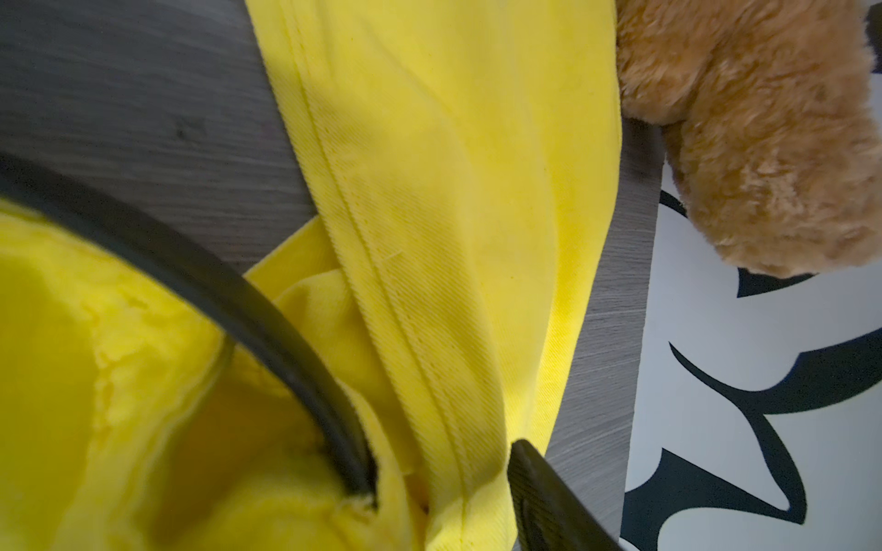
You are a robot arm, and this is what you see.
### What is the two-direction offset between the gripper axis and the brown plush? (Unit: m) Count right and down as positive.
(0.141, -0.101)

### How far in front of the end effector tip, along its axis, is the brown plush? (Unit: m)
0.097

